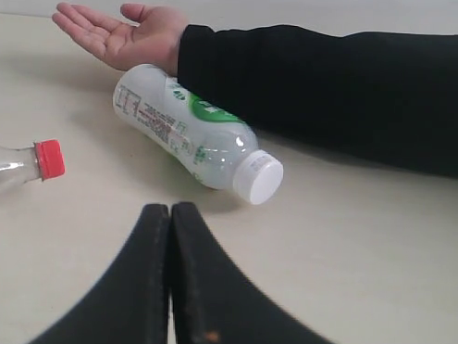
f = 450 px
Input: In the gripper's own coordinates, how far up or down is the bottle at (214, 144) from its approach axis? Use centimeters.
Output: 7.5 cm down
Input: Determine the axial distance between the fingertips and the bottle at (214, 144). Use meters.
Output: ~0.223 m
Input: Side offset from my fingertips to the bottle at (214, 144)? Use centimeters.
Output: 4.0 cm to the right
